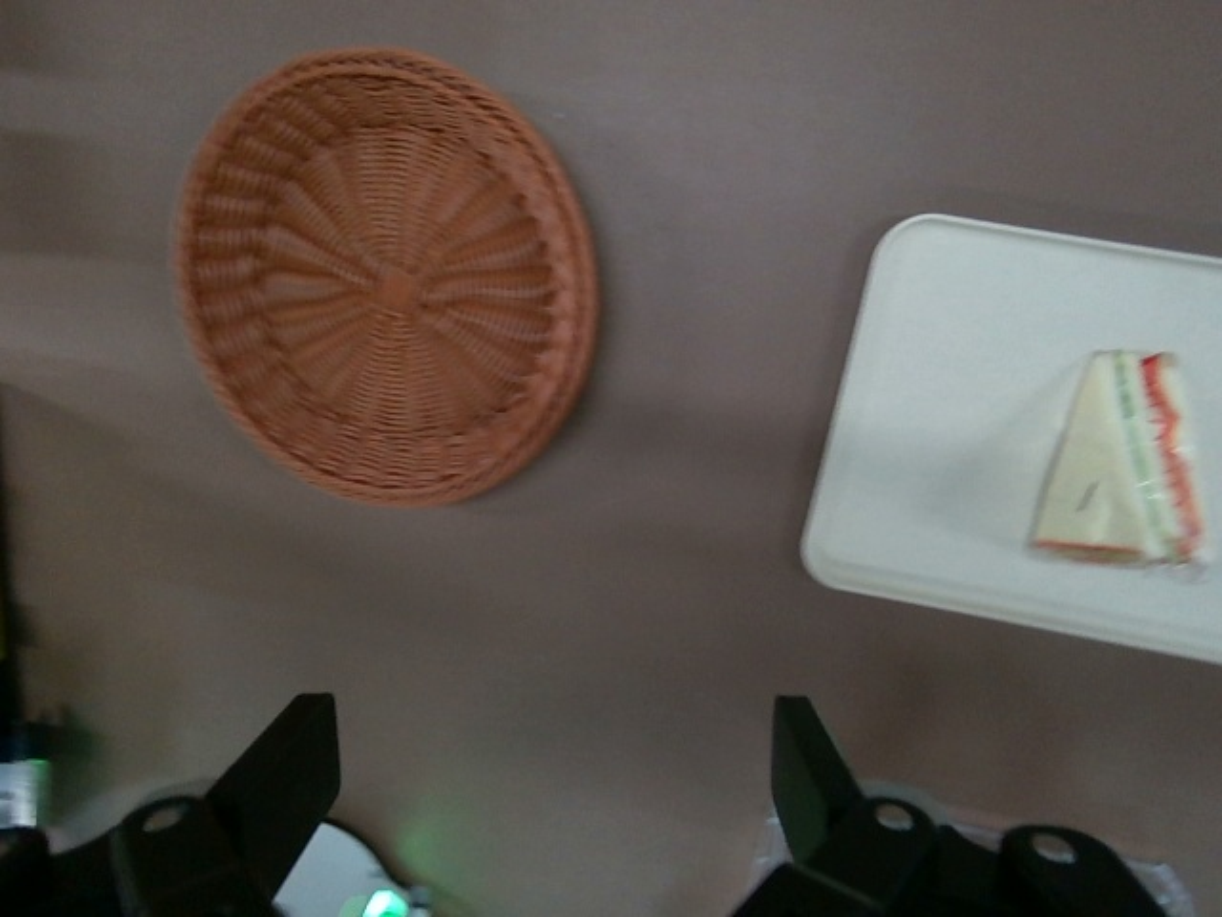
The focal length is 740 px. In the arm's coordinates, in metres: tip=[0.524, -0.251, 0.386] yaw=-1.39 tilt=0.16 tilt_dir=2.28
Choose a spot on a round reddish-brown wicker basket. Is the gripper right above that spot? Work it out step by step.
Round reddish-brown wicker basket: pixel (388, 256)
Where the gripper would land: (672, 410)
Gap right in the image ≈ -0.201 m
Gap up in the image ≈ 0.109 m
Image right, in the arm's axes = (cos(yaw), sin(yaw)) = (cos(-1.39), sin(-1.39)) = (0.180, -0.984)
Image up, in the arm's axes = (-sin(yaw), cos(yaw)) = (0.984, 0.180)
Move = gap right × image right + gap up × image up = -0.201 × (0.180, -0.984) + 0.109 × (0.984, 0.180) = (0.071, 0.217) m
New position = tip + move = (0.524, -0.251) + (0.071, 0.217) = (0.595, -0.034) m
Distance to move = √(0.071² + 0.217²) = 0.228 m
Lined up (within 0.02 m)? 0.228 ≥ 0.02, so no
